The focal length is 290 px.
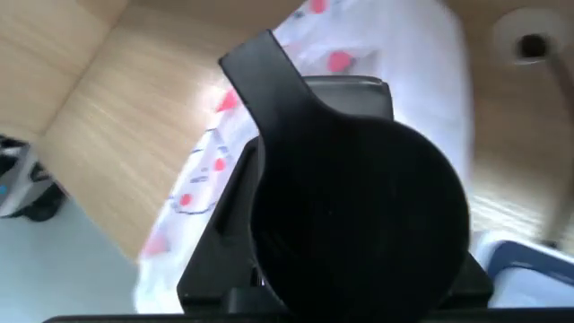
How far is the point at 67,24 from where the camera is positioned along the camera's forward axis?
465 millimetres

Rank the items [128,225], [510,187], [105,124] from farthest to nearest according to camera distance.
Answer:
[105,124]
[128,225]
[510,187]

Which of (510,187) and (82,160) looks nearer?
(510,187)

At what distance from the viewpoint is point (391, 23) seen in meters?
0.233

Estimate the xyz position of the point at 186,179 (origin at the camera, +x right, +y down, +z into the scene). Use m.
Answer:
(-0.085, 0.017, 0.253)

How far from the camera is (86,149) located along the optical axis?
1.390ft

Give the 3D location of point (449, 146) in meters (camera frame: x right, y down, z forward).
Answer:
(0.136, -0.011, 0.241)

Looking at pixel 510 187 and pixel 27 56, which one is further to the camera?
pixel 27 56

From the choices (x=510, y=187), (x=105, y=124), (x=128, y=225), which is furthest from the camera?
(x=105, y=124)

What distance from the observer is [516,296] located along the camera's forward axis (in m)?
0.153

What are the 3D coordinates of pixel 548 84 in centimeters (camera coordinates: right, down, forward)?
(21.9, -6.3, 24.1)

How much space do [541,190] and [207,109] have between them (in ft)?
1.096

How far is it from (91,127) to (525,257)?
1.705ft

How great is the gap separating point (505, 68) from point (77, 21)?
0.593 metres

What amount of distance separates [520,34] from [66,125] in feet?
1.973

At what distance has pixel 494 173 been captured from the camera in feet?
0.755

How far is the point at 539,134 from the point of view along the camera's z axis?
0.755ft

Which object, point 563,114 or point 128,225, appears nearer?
point 563,114

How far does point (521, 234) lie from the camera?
0.689 ft

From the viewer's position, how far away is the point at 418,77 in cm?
23.8

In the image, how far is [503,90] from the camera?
0.252 meters

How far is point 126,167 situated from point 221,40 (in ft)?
0.695

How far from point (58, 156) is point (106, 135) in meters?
0.097
